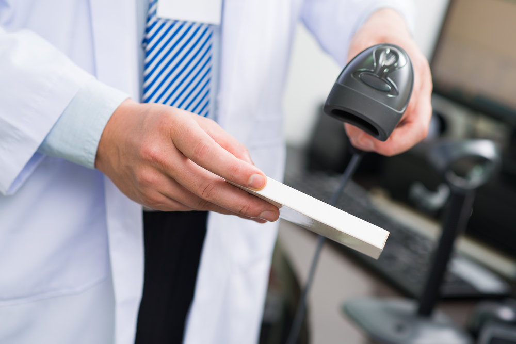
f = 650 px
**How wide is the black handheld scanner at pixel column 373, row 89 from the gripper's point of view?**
Approx. 3.0 inches

